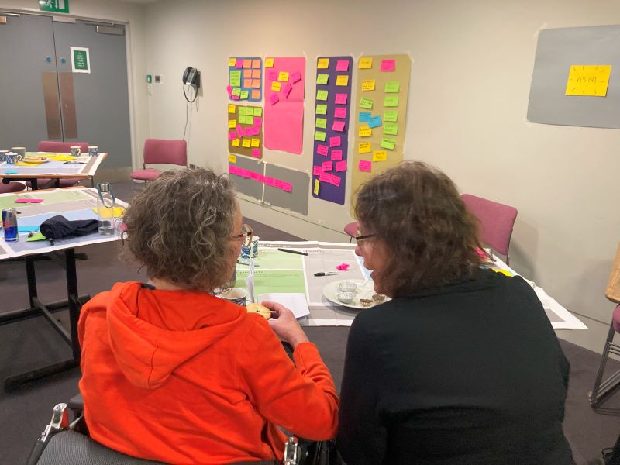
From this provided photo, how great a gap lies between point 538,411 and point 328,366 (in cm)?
175

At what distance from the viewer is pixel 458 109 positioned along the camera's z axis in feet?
10.6

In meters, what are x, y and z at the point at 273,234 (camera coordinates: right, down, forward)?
(-0.37, 0.02, 4.82)

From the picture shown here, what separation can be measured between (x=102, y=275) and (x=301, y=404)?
3125 millimetres

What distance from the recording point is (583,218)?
2707mm

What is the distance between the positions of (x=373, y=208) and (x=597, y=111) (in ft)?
7.14

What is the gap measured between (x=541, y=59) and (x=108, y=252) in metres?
3.59

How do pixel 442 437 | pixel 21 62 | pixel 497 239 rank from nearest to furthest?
1. pixel 442 437
2. pixel 497 239
3. pixel 21 62

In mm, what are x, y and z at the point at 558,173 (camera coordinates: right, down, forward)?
(1440, -339, 2770)

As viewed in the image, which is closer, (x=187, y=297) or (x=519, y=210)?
(x=187, y=297)

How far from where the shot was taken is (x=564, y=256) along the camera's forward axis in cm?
281

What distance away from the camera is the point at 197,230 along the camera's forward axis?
917 mm

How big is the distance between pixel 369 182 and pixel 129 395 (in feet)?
2.09

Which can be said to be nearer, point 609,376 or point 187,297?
point 187,297

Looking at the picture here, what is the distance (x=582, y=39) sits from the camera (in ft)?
8.37

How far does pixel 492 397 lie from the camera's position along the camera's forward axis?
33.4 inches

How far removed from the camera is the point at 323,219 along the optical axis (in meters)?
4.39

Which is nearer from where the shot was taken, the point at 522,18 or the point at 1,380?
the point at 1,380

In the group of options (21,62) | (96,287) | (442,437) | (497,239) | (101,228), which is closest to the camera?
(442,437)

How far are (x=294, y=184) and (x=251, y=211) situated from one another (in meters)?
0.89

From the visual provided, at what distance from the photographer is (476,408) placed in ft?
2.77

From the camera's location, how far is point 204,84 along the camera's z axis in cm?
560

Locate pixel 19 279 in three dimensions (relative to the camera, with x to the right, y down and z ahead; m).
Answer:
(-2.15, 0.35, 3.54)
